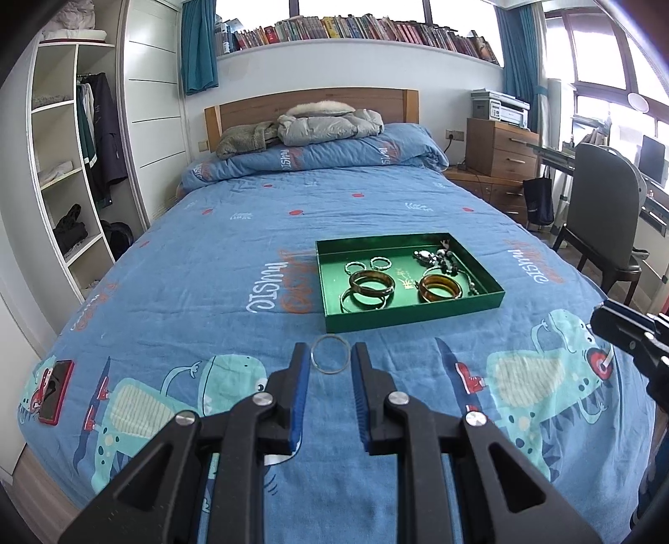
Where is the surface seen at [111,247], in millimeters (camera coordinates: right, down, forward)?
(-1287, -201, 1084)

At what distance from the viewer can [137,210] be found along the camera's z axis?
3.884ft

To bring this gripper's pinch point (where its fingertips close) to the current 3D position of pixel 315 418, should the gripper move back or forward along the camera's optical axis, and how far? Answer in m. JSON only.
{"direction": "forward", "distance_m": 0.131}

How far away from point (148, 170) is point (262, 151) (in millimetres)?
750

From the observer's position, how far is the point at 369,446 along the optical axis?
0.07 metres

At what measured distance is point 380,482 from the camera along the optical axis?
0.640 ft

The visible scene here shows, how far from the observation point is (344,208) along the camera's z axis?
754 mm

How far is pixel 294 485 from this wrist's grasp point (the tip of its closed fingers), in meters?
0.19

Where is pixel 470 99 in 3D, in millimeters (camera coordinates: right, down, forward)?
(1123, -1474, 1455)

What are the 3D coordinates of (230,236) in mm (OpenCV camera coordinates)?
(-275, -123, 654)

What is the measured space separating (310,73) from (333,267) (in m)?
1.71

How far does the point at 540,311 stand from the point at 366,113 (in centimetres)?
144.5

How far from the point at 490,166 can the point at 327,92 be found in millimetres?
1271

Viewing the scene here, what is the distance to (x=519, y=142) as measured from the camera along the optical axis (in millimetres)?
1289

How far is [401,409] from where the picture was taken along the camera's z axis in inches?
2.86

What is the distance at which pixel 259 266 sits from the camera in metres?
0.51

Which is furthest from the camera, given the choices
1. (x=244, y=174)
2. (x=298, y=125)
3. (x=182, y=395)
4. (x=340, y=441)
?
(x=244, y=174)

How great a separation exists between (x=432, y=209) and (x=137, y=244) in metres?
1.06

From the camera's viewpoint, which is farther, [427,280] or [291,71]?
[291,71]

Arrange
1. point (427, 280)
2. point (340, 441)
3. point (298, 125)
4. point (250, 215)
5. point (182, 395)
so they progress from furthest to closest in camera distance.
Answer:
1. point (298, 125)
2. point (250, 215)
3. point (427, 280)
4. point (182, 395)
5. point (340, 441)

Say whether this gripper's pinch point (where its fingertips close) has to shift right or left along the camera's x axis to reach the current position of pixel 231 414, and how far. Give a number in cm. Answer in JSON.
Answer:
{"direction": "left", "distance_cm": 3.0}

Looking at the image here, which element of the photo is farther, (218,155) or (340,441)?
(218,155)

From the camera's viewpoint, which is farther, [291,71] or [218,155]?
[291,71]

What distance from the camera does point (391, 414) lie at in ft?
0.24

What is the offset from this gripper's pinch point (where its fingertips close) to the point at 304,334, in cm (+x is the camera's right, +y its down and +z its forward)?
(-3.7, 4.0, 22.9)

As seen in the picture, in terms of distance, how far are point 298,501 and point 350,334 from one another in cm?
23.1

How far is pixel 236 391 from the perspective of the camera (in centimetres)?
28.8
